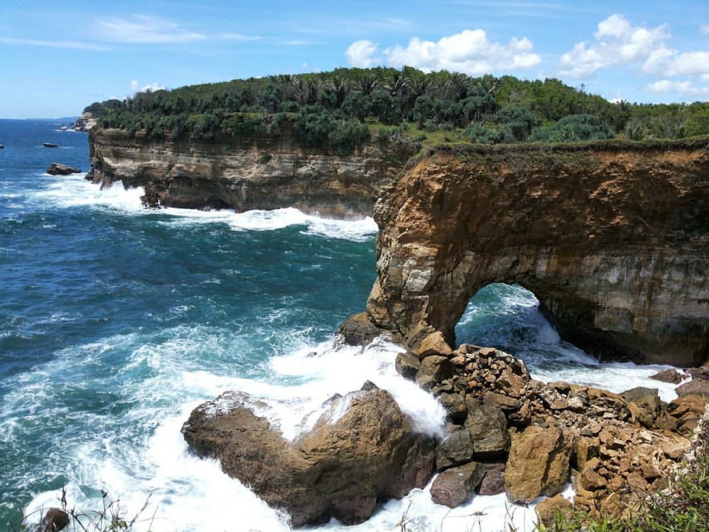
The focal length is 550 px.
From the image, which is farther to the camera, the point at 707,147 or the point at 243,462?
the point at 707,147

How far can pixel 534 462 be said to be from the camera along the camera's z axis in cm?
1602

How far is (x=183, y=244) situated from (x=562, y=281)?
30285 millimetres

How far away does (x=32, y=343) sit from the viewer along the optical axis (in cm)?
2589

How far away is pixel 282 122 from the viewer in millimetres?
53928

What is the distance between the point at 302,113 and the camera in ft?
179

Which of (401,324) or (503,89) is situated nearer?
(401,324)

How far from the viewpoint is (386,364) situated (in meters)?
21.9

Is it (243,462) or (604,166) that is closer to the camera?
(243,462)

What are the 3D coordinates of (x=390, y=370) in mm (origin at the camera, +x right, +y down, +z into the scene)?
(1394, 3985, 21158)

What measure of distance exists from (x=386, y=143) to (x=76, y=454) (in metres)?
39.9

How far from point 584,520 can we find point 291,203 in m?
50.6

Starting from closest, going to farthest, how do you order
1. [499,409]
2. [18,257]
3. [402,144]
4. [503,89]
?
1. [499,409]
2. [18,257]
3. [402,144]
4. [503,89]

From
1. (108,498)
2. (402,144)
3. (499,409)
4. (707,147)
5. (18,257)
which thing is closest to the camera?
(108,498)

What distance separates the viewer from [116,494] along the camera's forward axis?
52.7 ft

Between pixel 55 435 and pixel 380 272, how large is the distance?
14.4 meters

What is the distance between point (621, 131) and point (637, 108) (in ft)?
39.4

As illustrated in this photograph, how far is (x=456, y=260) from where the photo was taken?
81.7 feet

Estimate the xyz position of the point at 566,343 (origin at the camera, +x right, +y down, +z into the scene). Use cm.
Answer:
(1094, 397, 2848)

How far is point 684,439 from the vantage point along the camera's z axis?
54.4ft

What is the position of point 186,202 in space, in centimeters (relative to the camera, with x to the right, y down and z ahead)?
(-1794, -675, 5891)

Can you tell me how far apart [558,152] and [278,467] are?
17779 millimetres

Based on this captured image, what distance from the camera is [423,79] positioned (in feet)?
214
